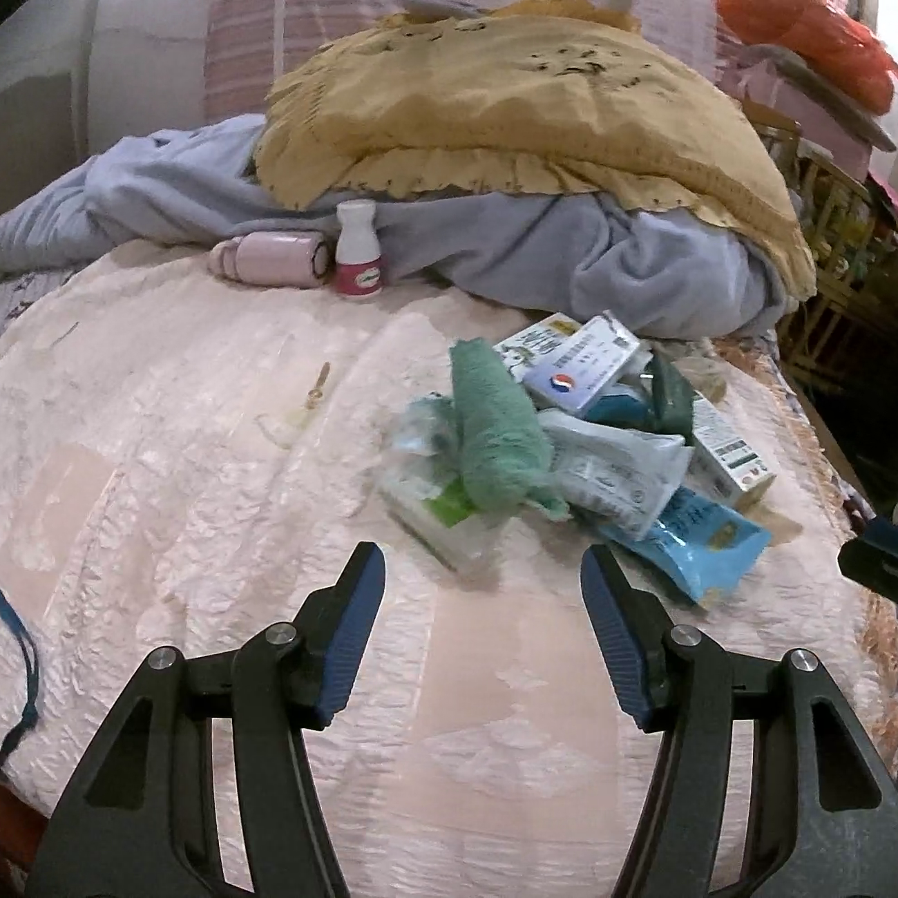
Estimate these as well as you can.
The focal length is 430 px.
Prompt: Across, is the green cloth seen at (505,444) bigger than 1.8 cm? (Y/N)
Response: Y

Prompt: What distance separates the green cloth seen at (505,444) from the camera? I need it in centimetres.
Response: Depth: 21.9 cm.

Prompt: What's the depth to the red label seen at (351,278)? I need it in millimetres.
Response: Around 409 mm.

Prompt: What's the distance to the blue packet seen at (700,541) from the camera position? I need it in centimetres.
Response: Maybe 23.5 cm.

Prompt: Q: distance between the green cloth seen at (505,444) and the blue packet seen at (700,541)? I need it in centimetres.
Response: I get 13.7 cm.

